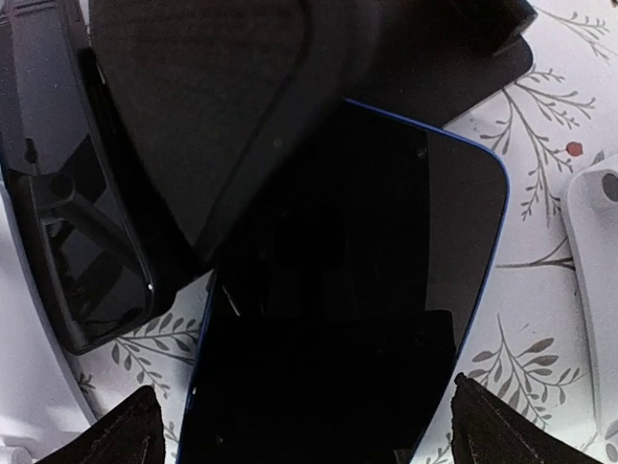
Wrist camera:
<question>How far is the blue-edged phone at pixel (364,289) from where the picture was taken? (Unit: millimetres) A rough figure will do.</question>
<answer>around 99 mm</answer>
<question>If I drew a straight line from the surface at (89,377) to the surface at (442,82), how long would it be? (Unit: millimetres) A rough figure will do.</question>
<answer>around 158 mm</answer>
<question>How far is the surface at (437,422) from me, looking through this camera? (Unit: millimetres) A rough figure will do.</question>
<answer>around 101 mm</answer>
<question>What distance separates the surface at (509,297) from the camera? (Unit: millimetres) A rough figure will do.</question>
<answer>around 101 mm</answer>
<question>What's the distance to the surface at (429,237) from the camera position? (Unit: millimetres) A rough figure will do.</question>
<answer>around 98 mm</answer>
